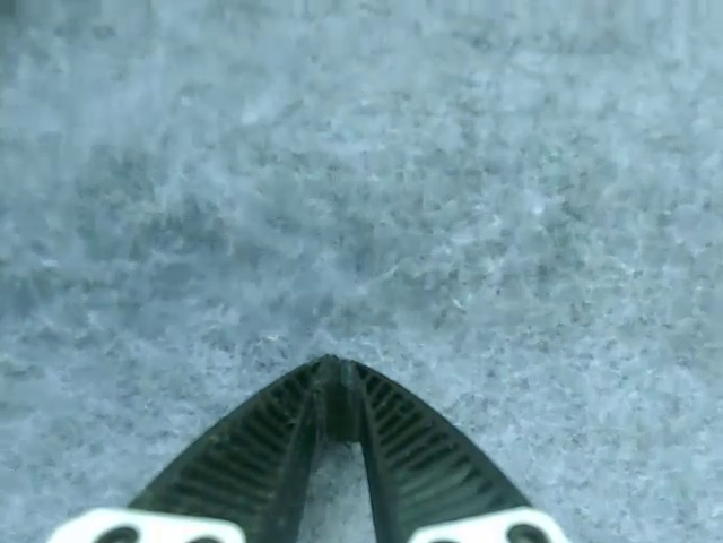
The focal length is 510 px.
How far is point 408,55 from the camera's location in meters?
0.122

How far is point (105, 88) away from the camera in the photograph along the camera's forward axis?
0.113 meters

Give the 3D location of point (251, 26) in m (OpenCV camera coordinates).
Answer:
(-0.028, -0.056, 0.117)

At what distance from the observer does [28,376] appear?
4.35 inches

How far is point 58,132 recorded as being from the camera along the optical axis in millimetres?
112

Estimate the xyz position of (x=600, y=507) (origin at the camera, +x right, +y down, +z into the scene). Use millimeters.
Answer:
(56, 58, 126)

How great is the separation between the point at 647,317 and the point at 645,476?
1.57 inches

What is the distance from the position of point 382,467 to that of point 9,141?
104 mm

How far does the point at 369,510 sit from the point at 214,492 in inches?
1.82

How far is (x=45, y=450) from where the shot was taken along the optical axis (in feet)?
0.363

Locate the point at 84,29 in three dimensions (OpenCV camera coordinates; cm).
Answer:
(-6.4, -5.4, 11.3)

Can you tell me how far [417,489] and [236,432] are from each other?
35 millimetres

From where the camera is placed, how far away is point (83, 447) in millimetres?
112

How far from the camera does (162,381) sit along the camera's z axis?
0.114 metres

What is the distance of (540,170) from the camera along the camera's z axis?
0.412 ft

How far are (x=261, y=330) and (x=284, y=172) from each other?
3.7 centimetres

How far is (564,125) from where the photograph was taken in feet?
0.415

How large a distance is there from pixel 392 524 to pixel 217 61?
10.2cm
